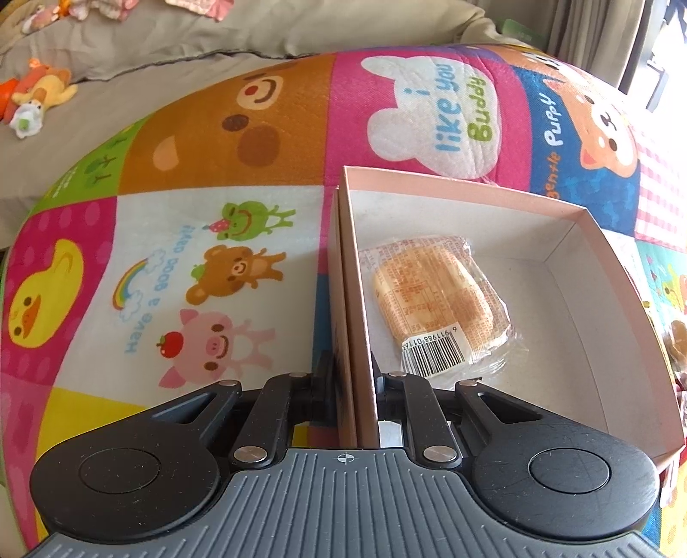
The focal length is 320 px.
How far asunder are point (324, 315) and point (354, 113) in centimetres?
17.5

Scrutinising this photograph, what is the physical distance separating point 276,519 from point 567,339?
8.74 inches

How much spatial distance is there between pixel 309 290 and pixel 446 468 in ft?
0.503

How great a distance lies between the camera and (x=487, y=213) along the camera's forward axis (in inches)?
7.55

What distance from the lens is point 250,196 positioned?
0.826ft

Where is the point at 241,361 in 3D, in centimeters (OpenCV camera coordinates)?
(-5.8, 4.2, 16.7)

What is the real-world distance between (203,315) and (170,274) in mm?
56

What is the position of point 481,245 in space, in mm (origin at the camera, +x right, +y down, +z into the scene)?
(92, -26, 206)

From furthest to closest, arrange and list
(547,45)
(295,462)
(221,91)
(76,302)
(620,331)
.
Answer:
(547,45), (221,91), (76,302), (620,331), (295,462)

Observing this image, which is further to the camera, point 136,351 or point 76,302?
point 76,302

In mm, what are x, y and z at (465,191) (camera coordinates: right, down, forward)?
(72, -57, 182)

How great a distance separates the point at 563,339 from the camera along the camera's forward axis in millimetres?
187

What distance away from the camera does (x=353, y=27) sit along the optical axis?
0.640m

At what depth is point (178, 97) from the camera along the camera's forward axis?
476 millimetres

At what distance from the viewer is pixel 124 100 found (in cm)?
50.0

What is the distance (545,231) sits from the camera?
19.9cm

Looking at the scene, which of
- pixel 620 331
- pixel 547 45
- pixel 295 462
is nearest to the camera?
pixel 295 462

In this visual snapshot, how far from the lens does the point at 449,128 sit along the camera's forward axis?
0.254 meters

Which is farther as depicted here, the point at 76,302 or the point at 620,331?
the point at 76,302

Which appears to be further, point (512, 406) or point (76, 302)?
point (76, 302)

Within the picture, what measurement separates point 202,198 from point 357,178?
14.9cm

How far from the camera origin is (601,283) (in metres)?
0.172

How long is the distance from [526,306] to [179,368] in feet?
0.735
